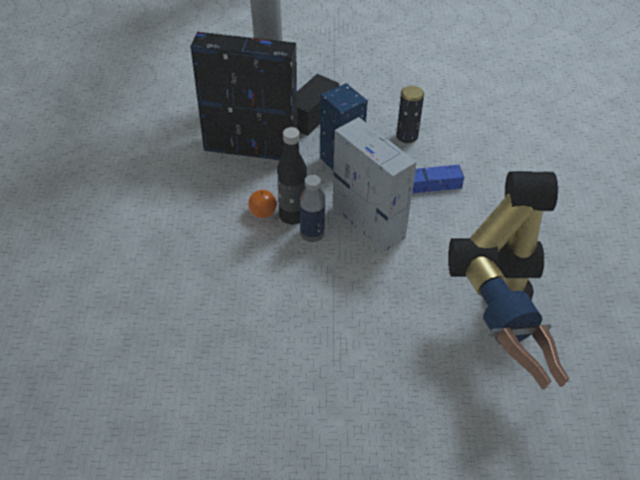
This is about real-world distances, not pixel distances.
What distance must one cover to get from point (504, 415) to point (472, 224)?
45.2cm

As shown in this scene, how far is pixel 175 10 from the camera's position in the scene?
7.234 ft

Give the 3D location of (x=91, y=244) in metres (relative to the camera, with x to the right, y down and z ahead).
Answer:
(-0.471, 0.009, 1.642)

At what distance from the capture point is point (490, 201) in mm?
1739

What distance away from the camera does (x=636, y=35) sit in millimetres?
2157

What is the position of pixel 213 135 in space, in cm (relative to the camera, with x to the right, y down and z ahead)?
(-23.9, -23.5, 178.9)

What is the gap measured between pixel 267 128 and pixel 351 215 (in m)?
0.275

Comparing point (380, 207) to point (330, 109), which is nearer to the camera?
point (380, 207)

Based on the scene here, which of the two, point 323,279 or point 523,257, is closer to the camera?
point 523,257

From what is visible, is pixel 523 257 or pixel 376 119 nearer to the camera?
pixel 523 257

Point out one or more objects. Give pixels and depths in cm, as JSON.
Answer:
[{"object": "box", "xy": [372, 183], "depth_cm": 154.3}]

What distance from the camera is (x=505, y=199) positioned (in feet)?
4.581

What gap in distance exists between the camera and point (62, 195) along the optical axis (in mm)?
1733

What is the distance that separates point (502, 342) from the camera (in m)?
1.287

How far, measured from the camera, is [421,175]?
1.738 m

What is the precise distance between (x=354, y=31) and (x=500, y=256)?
3.090ft

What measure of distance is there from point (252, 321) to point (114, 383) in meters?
0.276

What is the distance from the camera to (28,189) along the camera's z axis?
1.743 meters
